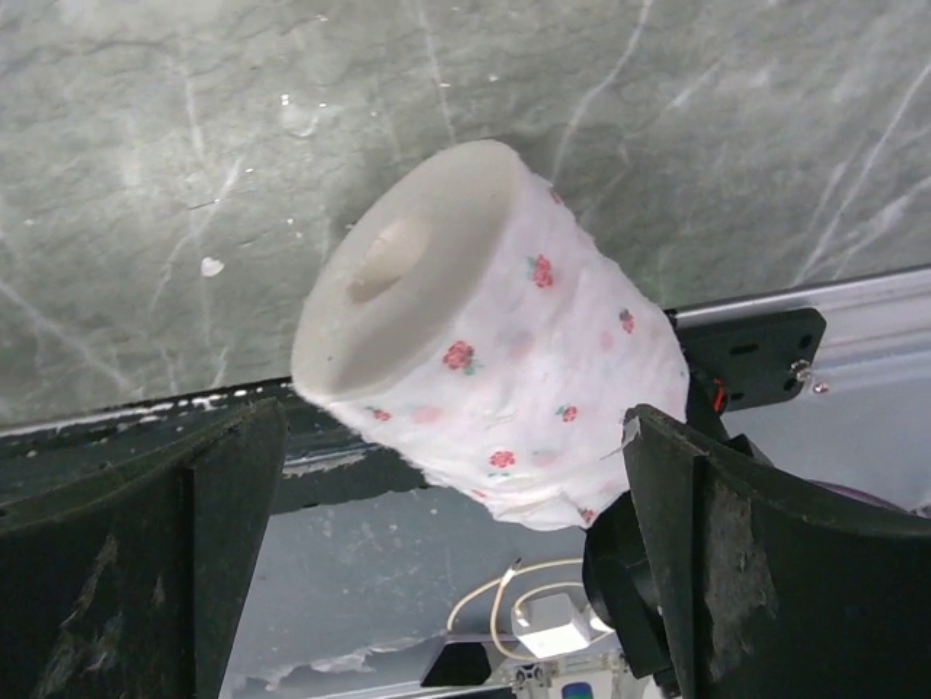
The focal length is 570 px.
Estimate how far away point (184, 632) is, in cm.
9.6
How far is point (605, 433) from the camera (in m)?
0.195
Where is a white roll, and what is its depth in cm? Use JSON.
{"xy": [473, 335], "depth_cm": 15.8}
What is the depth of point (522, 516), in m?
0.216
